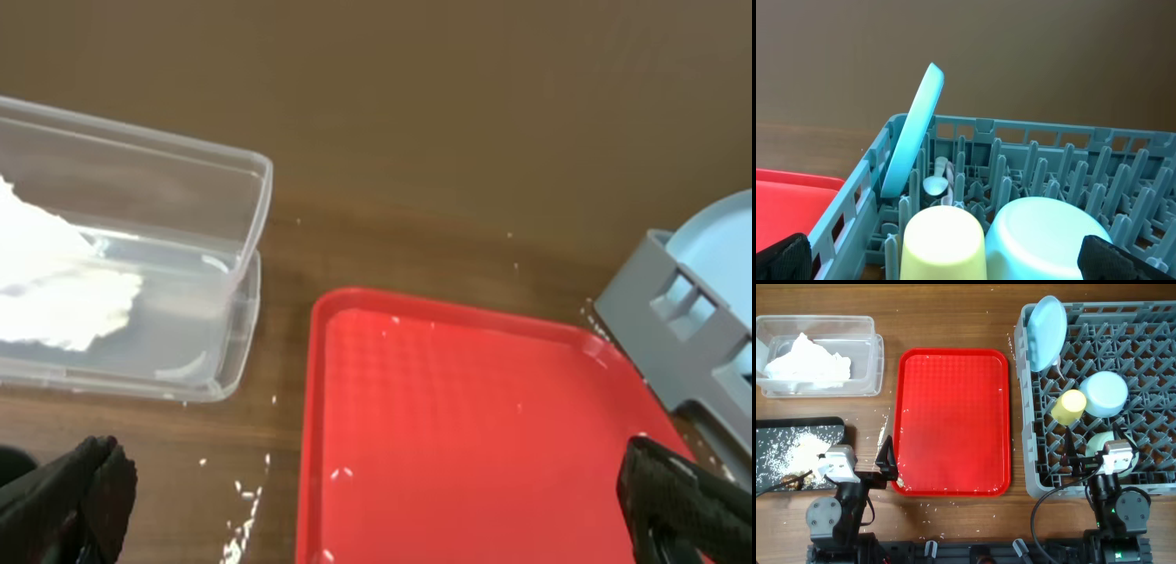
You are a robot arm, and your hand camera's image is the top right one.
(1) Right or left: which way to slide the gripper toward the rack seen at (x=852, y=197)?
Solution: left
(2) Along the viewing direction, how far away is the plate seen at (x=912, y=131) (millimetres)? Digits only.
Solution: 293
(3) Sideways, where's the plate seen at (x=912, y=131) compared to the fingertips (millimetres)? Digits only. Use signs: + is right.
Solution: -36
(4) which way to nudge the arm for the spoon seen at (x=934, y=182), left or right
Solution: left
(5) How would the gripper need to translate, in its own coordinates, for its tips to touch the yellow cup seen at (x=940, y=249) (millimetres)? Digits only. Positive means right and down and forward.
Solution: -4, +73, +72
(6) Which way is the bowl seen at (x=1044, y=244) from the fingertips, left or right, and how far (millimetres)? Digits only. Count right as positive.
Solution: +79
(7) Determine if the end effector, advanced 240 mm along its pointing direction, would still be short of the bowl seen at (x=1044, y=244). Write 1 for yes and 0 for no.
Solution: 0
